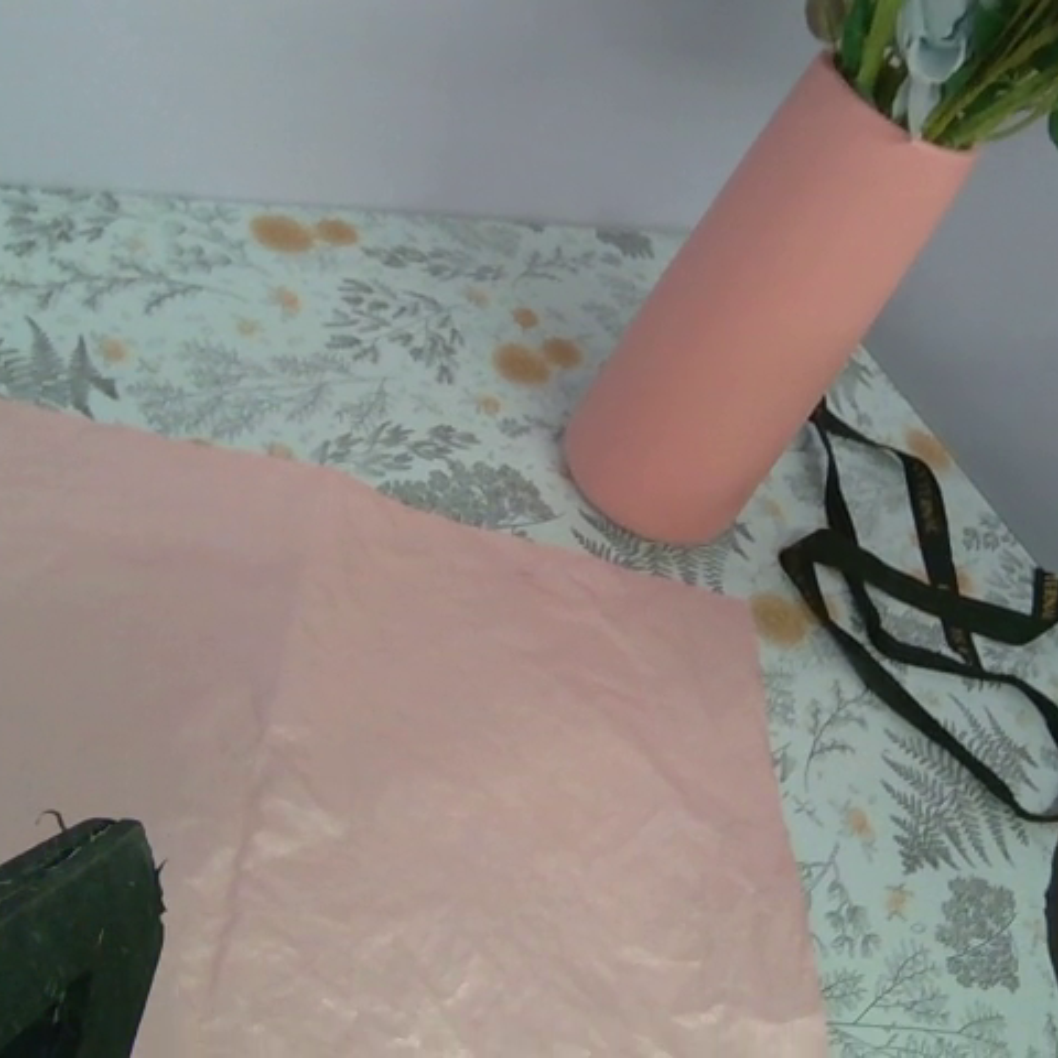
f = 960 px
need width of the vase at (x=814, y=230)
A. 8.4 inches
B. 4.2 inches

B

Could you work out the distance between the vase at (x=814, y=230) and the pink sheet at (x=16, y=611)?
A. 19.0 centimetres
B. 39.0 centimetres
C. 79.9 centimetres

B

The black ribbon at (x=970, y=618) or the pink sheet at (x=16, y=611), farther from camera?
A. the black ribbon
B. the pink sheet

A

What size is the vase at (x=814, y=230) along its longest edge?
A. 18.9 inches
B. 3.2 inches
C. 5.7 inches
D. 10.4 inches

D

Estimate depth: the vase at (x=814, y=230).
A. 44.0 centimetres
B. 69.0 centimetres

A

